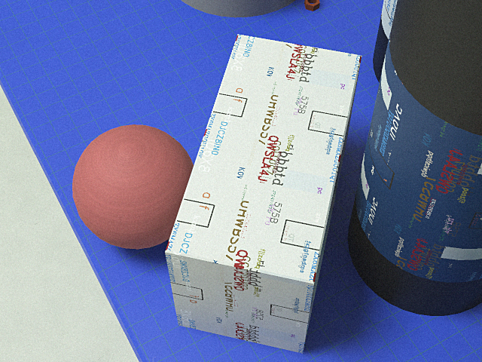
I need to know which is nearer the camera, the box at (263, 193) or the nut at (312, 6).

Between the box at (263, 193) and the nut at (312, 6), the lens is nearest to the box.

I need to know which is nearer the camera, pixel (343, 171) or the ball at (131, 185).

Between pixel (343, 171) and the ball at (131, 185), the lens is nearest to the ball at (131, 185).

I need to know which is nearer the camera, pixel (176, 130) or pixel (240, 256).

Between pixel (176, 130) and pixel (240, 256), the lens is nearest to pixel (240, 256).

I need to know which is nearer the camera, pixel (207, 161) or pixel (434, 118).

Between pixel (207, 161) and pixel (434, 118), the lens is nearest to pixel (434, 118).

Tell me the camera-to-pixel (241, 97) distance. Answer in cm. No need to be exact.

The distance from the camera to pixel (241, 97) is 39 cm.

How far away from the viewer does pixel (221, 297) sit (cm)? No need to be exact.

Pixel (221, 297) has a depth from the camera of 37 cm.

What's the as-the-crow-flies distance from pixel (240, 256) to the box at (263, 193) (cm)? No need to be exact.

The direct distance between pixel (240, 256) and the box at (263, 193) works out to 3 cm.

